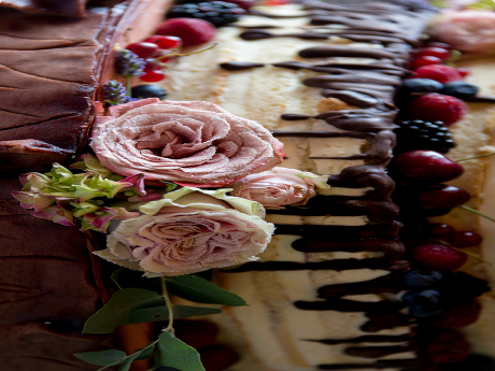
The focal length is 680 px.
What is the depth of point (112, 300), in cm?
23.7
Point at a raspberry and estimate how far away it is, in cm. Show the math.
Location: (187, 30)
Endpoints: (158, 27), (214, 33)
Size in the image = √((214 - 158)² + (33 - 27)²) = 56 px
Physical size ≈ 2.3 cm
Distance = focal length · physical size / size in the image = 680 · 2.3 / 56 = 27.9 cm
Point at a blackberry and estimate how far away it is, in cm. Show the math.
Location: (423, 137)
Endpoints: (394, 131), (451, 138)
Size in the image = √((451 - 394)² + (138 - 131)²) = 57 px
Physical size ≈ 2.1 cm
Distance = focal length · physical size / size in the image = 680 · 2.1 / 57 = 25.1 cm
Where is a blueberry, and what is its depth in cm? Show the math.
Location: (421, 85)
Endpoints: (402, 85), (442, 86)
Size in the image = √((442 - 402)² + (86 - 85)²) = 40 px
Physical size ≈ 1.5 cm
Distance = focal length · physical size / size in the image = 680 · 1.5 / 40 = 25.5 cm
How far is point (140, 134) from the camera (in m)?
0.215
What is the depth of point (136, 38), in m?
0.272
